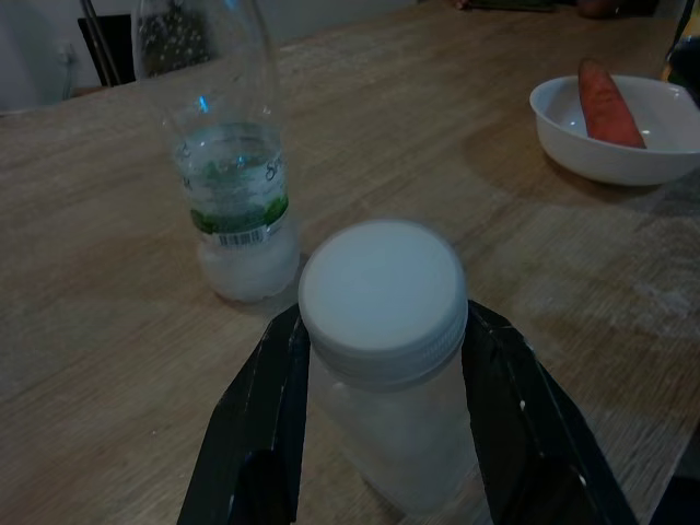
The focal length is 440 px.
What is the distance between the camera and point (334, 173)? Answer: Close to 39.8 centimeters.
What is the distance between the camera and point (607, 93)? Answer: Close to 38.0 centimeters.
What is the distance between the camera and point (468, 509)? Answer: Close to 18.7 centimeters.
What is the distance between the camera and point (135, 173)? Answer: Close to 40.9 centimeters.
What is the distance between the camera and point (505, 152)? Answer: Close to 42.1 centimeters.
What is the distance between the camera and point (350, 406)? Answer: Close to 10.9 centimeters.
